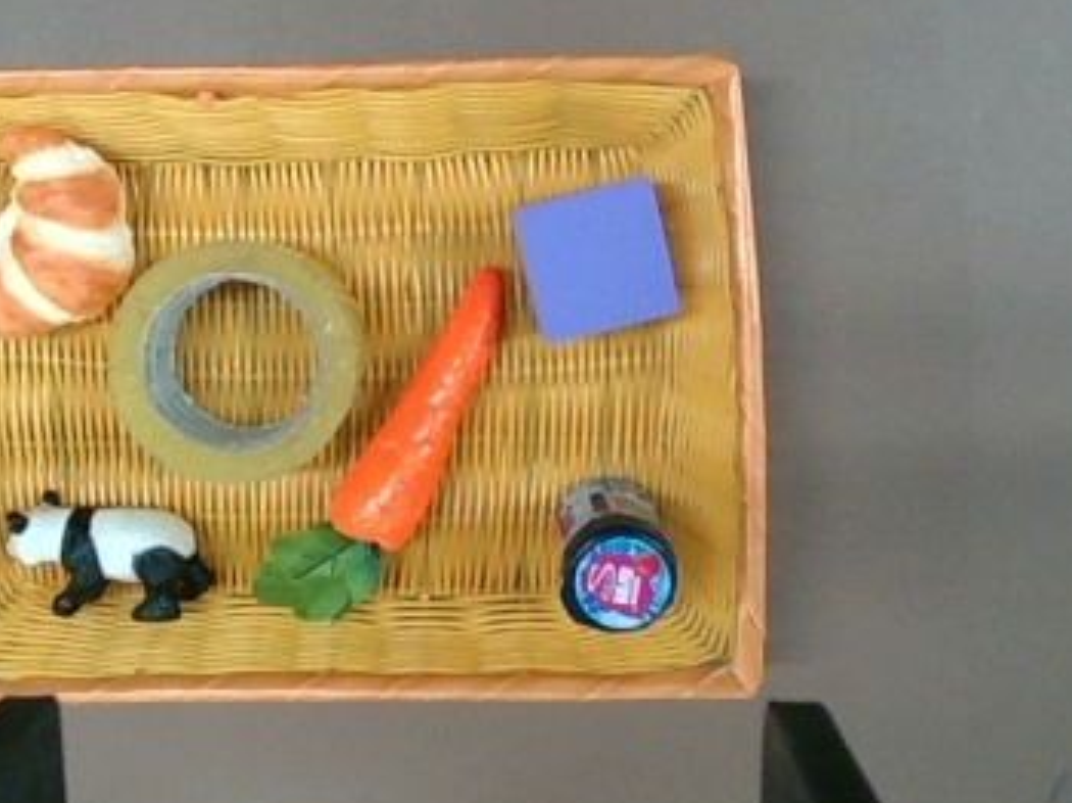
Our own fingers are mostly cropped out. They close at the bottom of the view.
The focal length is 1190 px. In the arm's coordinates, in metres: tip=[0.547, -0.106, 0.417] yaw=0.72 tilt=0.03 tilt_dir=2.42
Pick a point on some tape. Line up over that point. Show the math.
Tape: at (142, 369)
Where the gripper would land: (472, 403)
Error right in the picture ≈ -0.149 m
Error up in the picture ≈ 0.024 m
Picture right, in the arm's axes = (cos(yaw), sin(yaw)) = (cos(0.72), sin(0.72)) = (0.752, 0.659)
Picture up, in the arm's axes = (-sin(yaw), cos(yaw)) = (-0.659, 0.752)
Move = error right × picture right + error up × picture up = -0.149 × (0.752, 0.659) + 0.024 × (-0.659, 0.752) = (-0.128, -0.080) m
Target = tip + move = (0.547, -0.106) + (-0.128, -0.080) = (0.419, -0.186) m
Length of the move = √((-0.128)² + (-0.080)²) = 0.151 m
Lined up before moving (within 0.02 m)? 0.151 ≥ 0.02, so no
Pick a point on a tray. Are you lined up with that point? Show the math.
Tray: at (298, 84)
Where the gripper would land: (472, 403)
Error right in the picture ≈ -0.071 m
Error up in the picture ≈ 0.148 m
Picture right, in the arm's axes = (cos(yaw), sin(yaw)) = (cos(0.72), sin(0.72)) = (0.752, 0.659)
Picture up, in the arm's axes = (-sin(yaw), cos(yaw)) = (-0.659, 0.752)
Move = error right × picture right + error up × picture up = -0.071 × (0.752, 0.659) + 0.148 × (-0.659, 0.752) = (-0.151, 0.065) m
Target = tip + move = (0.547, -0.106) + (-0.151, 0.065) = (0.396, -0.041) m
Length of the move = √((-0.151)² + 0.065²) = 0.164 m
Lined up (within 0.02 m)? 0.164 ≥ 0.02, so no
